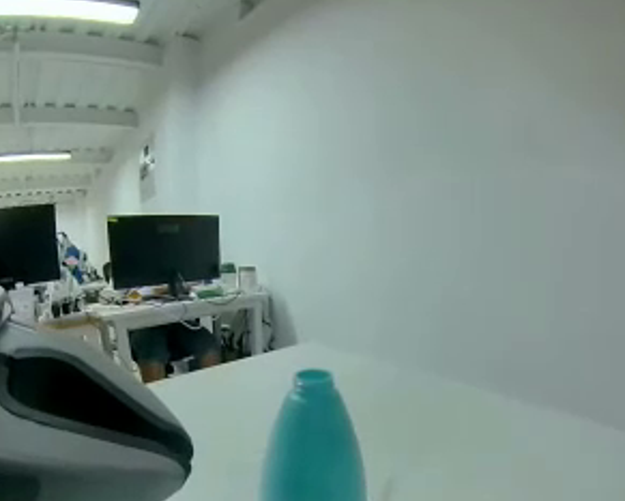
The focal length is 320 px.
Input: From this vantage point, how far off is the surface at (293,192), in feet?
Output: 6.3 ft
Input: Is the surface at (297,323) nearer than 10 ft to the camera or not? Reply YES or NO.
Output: YES
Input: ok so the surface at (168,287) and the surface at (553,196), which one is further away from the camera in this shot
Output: the surface at (168,287)
